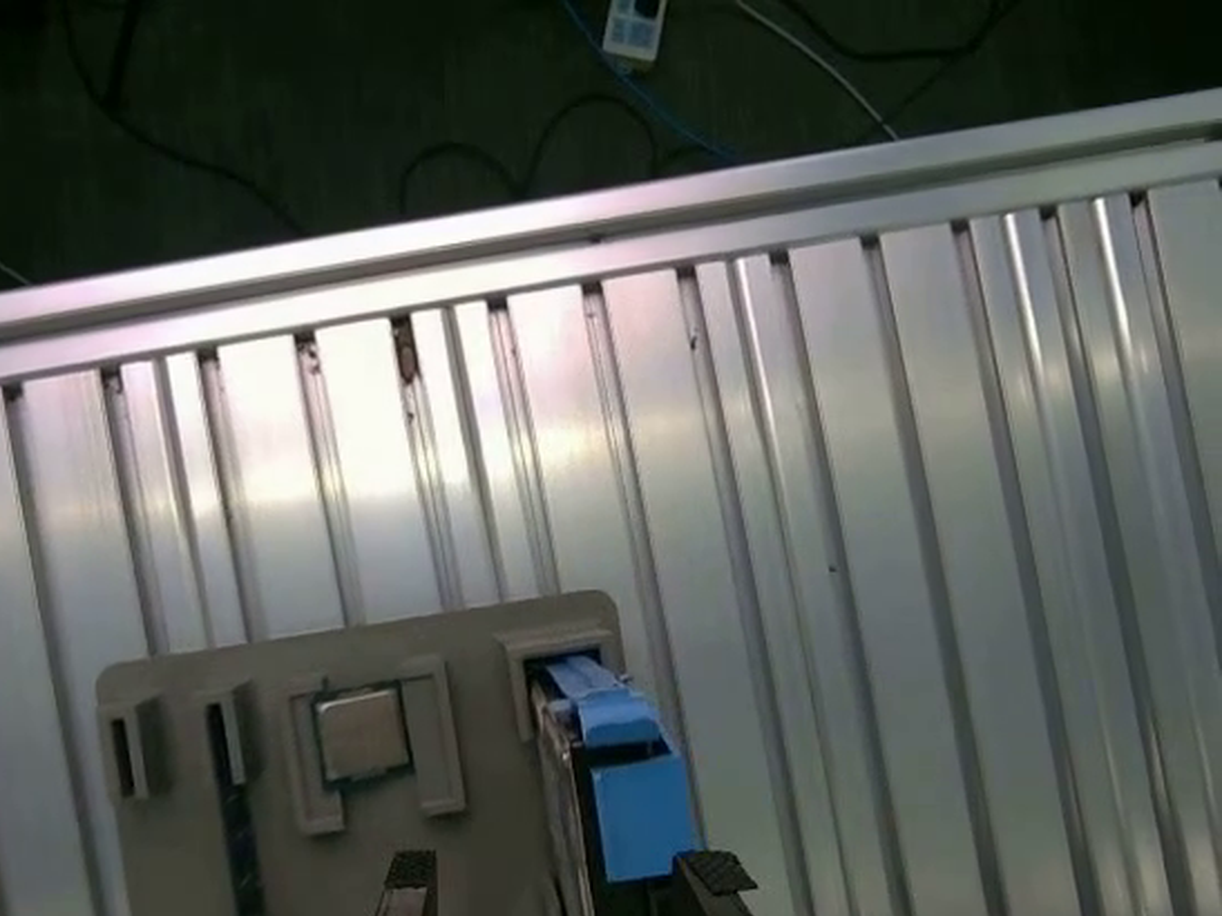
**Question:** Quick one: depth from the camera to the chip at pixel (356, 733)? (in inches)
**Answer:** ~13.4 in

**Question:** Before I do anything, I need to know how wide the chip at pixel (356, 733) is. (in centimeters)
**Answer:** ~3.2 cm

